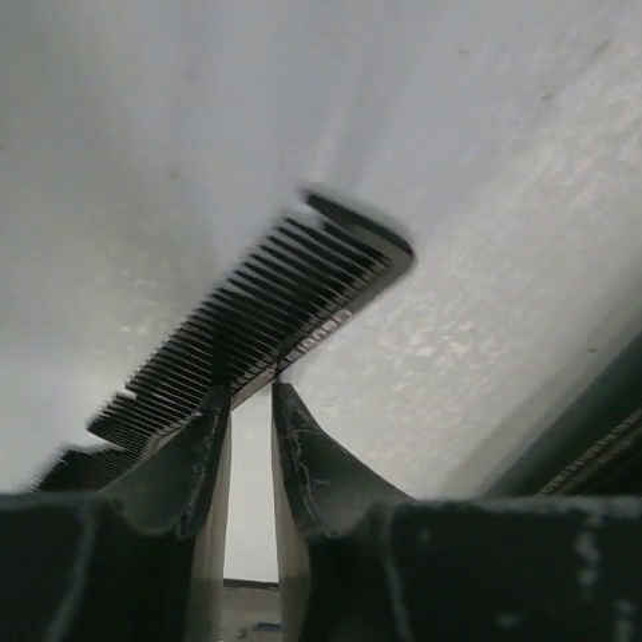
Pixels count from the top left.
Input: Which direction and how far sideways to align the fingertips with the black comb? In millimetres, please. Return JSON. Positive means right.
Output: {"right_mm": 16}
Input: Depth estimate for the black comb, please. In millimetres, please. Return JSON.
Output: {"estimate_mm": 118}
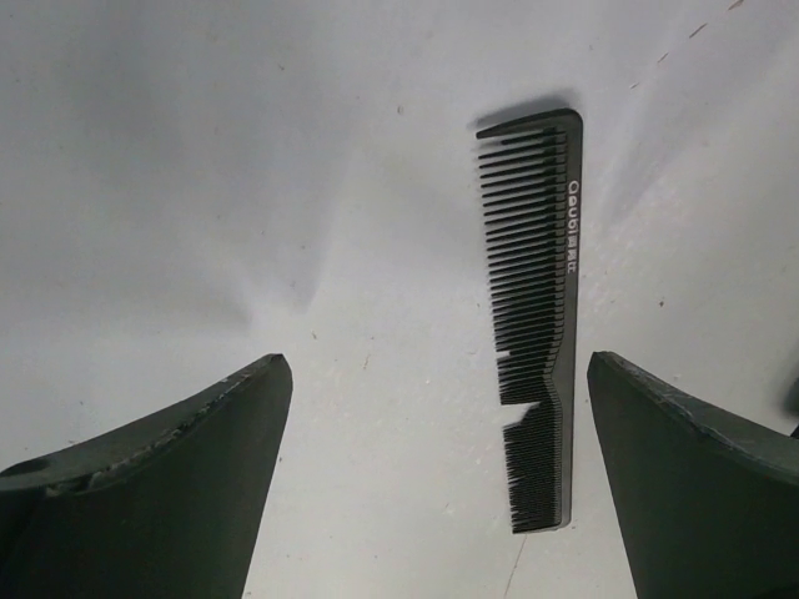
Input: Which direction and how far sideways to align the fingertips with the black comb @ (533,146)? In millimetres, please. Return JSON. Use signs: + is right.
Output: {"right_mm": 26}
Input: Depth estimate for the black comb, please. In millimetres, please. Return JSON.
Output: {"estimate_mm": 146}
